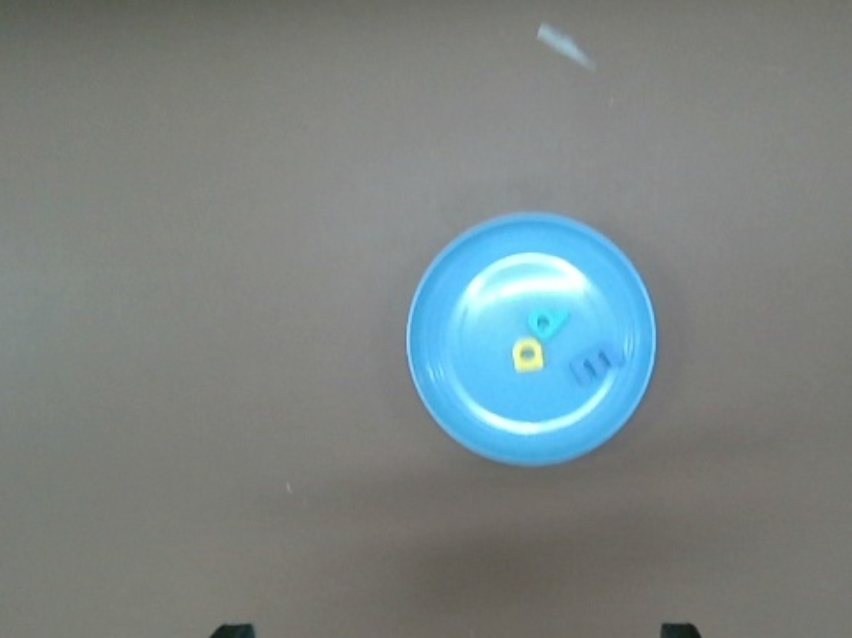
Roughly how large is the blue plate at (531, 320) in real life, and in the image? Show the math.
True span ≈ 19.8 cm
Opposite edges: (531, 214), (531, 463)
Span in pixels = 463 - 214 = 249 px
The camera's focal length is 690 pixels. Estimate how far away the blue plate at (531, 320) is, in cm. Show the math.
Depth = focal length · true span / span in pixels = 690 · 19.8 / 249 = 54.9 cm
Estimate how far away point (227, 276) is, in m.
0.567
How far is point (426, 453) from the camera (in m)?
0.577
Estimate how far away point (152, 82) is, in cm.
55.5
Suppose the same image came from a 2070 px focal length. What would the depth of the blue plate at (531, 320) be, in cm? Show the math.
Depth = focal length · true span / span in pixels = 2070 · 19.8 / 249 = 164.6 cm
